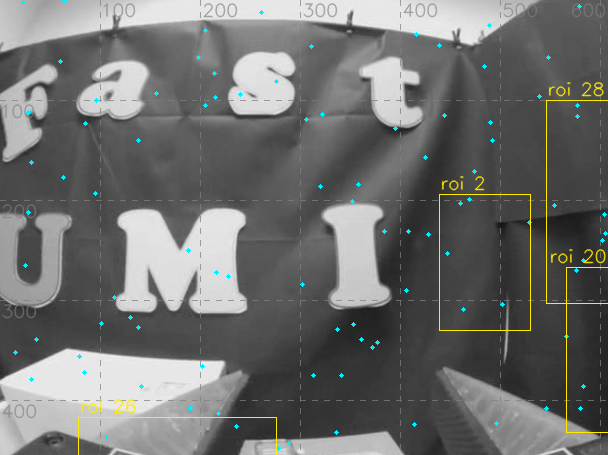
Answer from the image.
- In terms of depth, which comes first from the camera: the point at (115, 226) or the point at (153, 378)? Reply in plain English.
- I'd say the point at (153, 378).
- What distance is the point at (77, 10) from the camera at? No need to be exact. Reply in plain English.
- It's 99 cm away.
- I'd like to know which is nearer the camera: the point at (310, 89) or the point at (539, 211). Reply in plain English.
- It's the point at (539, 211).
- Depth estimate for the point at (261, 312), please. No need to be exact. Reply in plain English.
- It's roughly 93 cm from the lens.
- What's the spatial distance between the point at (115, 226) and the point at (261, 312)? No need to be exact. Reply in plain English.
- Approximately 48 cm.
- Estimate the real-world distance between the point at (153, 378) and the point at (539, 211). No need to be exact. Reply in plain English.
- It comes to 112 cm.
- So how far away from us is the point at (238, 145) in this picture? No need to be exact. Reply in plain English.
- It's 99 cm away.
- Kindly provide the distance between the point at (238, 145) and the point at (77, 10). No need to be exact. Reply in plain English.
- I'd say 105 cm.
